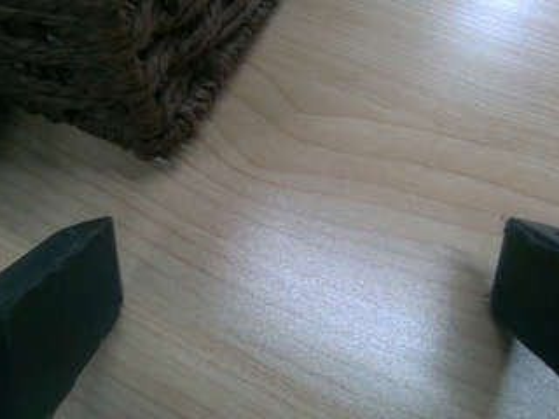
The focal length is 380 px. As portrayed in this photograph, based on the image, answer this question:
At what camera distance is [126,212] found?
0.349 feet

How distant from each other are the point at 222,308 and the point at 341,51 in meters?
0.097

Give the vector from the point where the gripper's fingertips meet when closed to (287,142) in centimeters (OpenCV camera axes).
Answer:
(-0.4, -2.7, 0.5)

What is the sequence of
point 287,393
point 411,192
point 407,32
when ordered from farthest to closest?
point 407,32 > point 411,192 > point 287,393

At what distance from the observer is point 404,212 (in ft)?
0.355

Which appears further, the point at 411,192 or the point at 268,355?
the point at 411,192

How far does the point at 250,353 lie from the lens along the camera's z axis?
0.091 metres

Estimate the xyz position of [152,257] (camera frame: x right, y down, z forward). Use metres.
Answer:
(-0.034, 0.013, 0.101)

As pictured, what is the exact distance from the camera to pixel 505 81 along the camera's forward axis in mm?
131

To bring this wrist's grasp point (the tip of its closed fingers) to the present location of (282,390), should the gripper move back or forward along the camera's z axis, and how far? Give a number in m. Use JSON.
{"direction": "back", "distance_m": 0.025}

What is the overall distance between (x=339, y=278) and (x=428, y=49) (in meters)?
0.092

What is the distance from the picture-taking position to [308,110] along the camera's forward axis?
0.404 ft

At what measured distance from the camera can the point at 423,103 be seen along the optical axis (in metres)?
0.125

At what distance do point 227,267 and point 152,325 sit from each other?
0.023m

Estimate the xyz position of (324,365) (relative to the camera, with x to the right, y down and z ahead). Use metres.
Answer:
(0.011, 0.037, 0.090)

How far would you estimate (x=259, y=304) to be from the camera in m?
0.096

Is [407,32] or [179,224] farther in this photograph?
[407,32]

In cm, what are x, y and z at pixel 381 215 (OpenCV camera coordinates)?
(2.9, 0.2, 10.8)

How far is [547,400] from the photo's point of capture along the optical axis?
89 millimetres

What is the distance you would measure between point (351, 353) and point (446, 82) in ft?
0.312

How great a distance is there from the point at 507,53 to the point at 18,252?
170mm

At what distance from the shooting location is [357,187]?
4.38 inches

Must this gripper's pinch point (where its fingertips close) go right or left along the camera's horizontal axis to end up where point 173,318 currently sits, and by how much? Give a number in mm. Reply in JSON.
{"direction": "left", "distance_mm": 33}

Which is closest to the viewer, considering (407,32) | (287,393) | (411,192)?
(287,393)

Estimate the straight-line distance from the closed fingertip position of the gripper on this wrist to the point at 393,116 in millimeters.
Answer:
49

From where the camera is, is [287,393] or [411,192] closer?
[287,393]

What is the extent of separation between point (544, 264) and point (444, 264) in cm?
3.2
